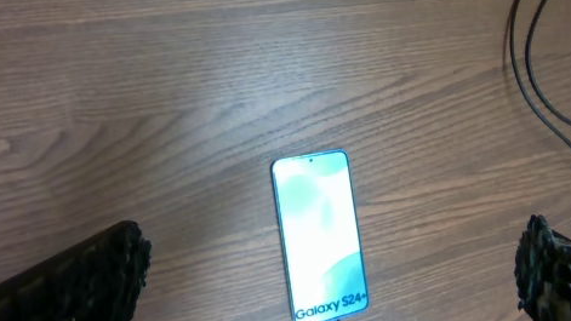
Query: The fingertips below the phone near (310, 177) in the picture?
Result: yes
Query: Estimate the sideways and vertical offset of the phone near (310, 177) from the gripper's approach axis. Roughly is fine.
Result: left 0.03 m; down 0.16 m
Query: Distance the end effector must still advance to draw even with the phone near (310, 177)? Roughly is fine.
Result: 0.24 m
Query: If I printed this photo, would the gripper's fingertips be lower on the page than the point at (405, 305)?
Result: no
